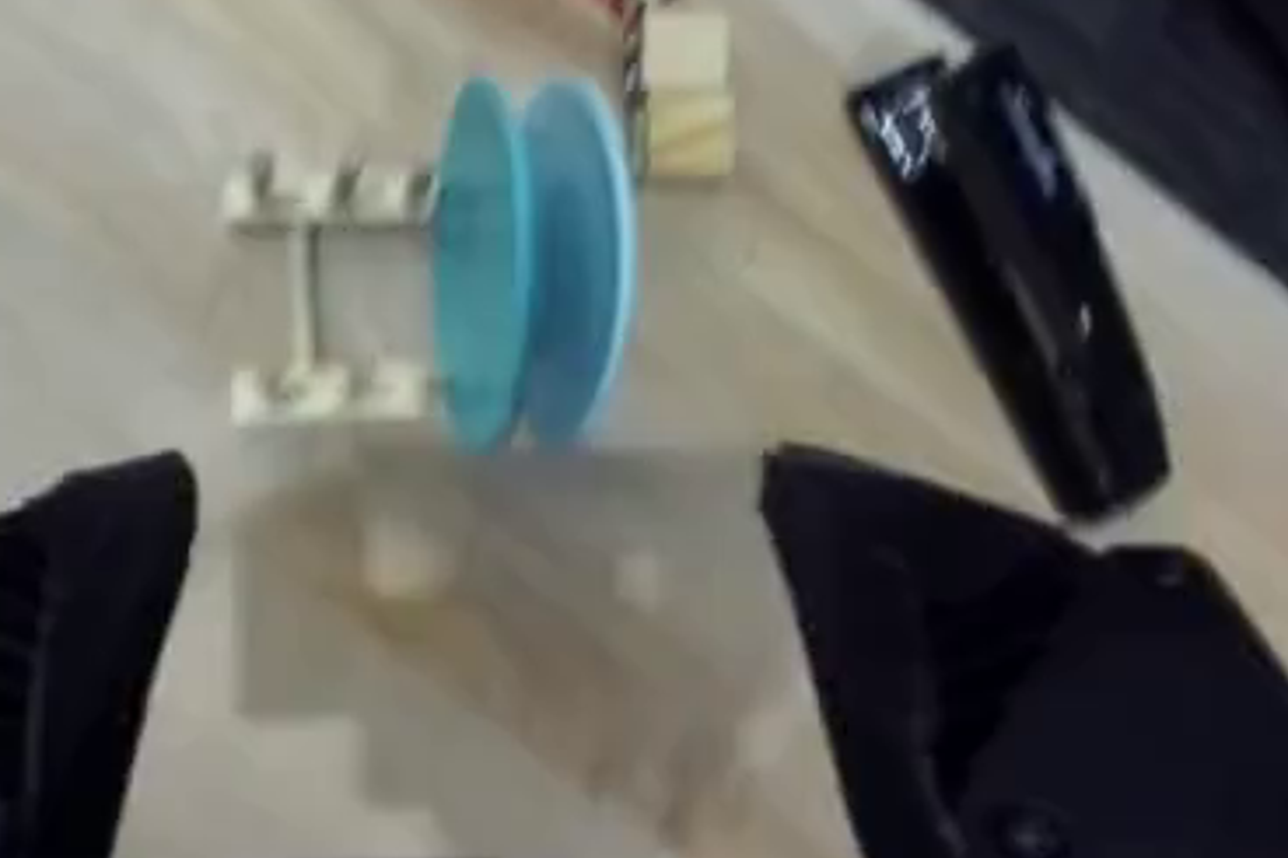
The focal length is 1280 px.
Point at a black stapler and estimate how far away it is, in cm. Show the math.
Pixel: (957, 120)
Edges: (959, 316), (1098, 242)
Apparent size = √((1098 - 959)² + (316 - 242)²) = 157 px
Physical size ≈ 5.7 cm
Depth = focal length · physical size / apparent size = 1280 · 5.7 / 157 = 46.5 cm
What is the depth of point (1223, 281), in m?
0.49
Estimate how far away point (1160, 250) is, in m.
0.49
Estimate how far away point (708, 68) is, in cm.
44.1
